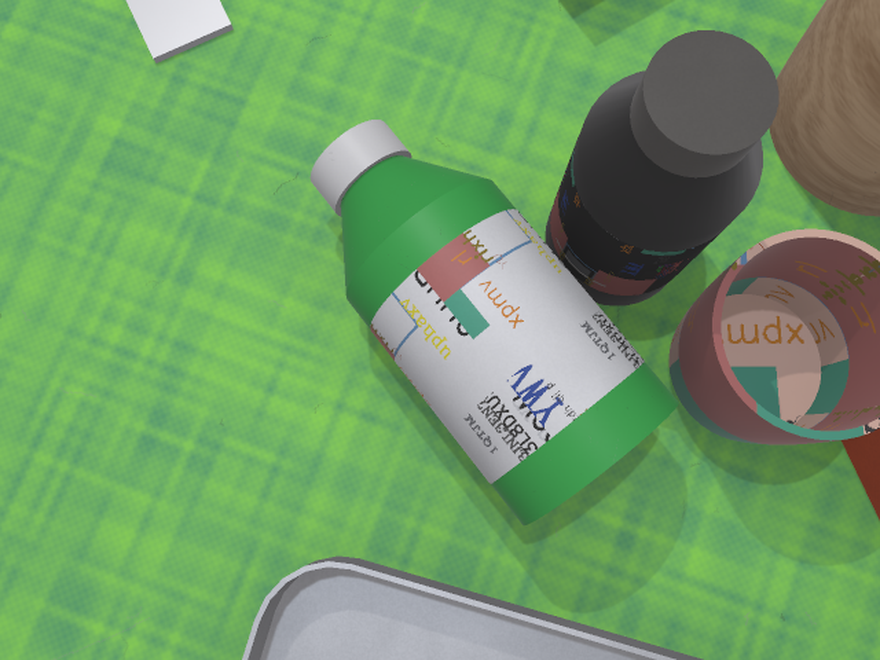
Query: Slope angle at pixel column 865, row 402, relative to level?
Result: approximately 88°
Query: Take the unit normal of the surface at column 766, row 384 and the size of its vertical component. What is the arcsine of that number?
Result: approximately 90°
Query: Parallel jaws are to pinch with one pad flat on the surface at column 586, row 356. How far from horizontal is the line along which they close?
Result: approximately 68°
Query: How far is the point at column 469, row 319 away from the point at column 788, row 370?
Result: approximately 4.7 in
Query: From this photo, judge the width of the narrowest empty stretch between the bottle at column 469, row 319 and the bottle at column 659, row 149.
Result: approximately 0.2 in
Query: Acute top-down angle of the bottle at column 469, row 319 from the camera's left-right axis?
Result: approximately 52°
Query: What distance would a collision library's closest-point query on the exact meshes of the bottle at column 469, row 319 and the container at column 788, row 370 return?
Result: approximately 0.3 in
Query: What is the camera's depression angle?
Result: approximately 78°
